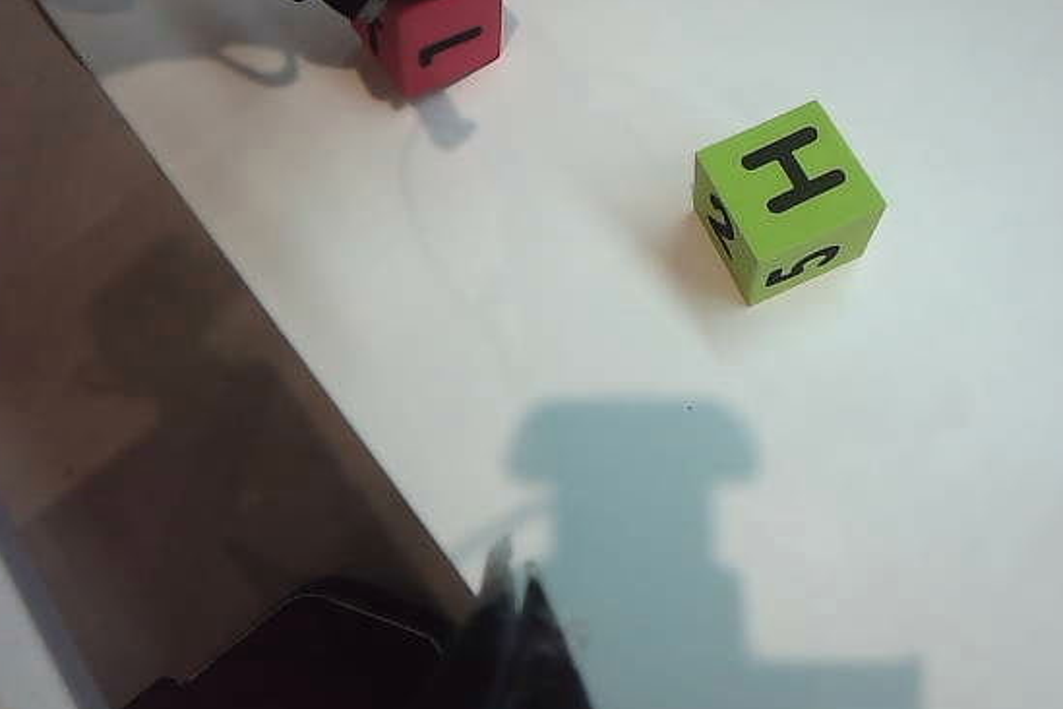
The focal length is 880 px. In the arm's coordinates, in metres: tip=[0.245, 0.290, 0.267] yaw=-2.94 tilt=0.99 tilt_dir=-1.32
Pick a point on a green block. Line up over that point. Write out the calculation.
Green block: pixel (789, 208)
Spot straight below the gripper: (625, 647)
Error right in the image ≈ 0.060 m
Error up in the image ≈ 0.144 m
Image right, in the arm's axes = (cos(yaw), sin(yaw)) = (cos(-2.94), sin(-2.94)) = (-0.980, -0.200)
Image up, in the arm's axes = (-sin(yaw), cos(yaw)) = (0.200, -0.980)
Move = error right * image right + error up * image up = 0.060 * (-0.980, -0.200) + 0.144 * (0.200, -0.980) = (-0.030, -0.153) m
Goal = tip + move = (0.245, 0.290) + (-0.030, -0.153) = (0.215, 0.137) m
Distance to move = sqrt((-0.030)^2 + (-0.153)^2) = 0.156 m
Already lined up (within 0.02 m)? 0.156 >= 0.02, so no
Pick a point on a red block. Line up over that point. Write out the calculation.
Red block: pixel (430, 39)
Spot straight below the gripper: (625, 647)
Error right in the image ≈ -0.083 m
Error up in the image ≈ 0.233 m
Image right, in the arm's axes = (cos(yaw), sin(yaw)) = (cos(-2.94), sin(-2.94)) = (-0.980, -0.200)
Image up, in the arm's axes = (-sin(yaw), cos(yaw)) = (0.200, -0.980)
Move = error right * image right + error up * image up = -0.083 * (-0.980, -0.200) + 0.233 * (0.200, -0.980) = (0.128, -0.212) m
Goal = tip + move = (0.245, 0.290) + (0.128, -0.212) = (0.373, 0.078) m
Distance to move = sqrt(0.128^2 + (-0.212)^2) = 0.248 m
Already lined up (within 0.02 m)? 0.248 >= 0.02, so no
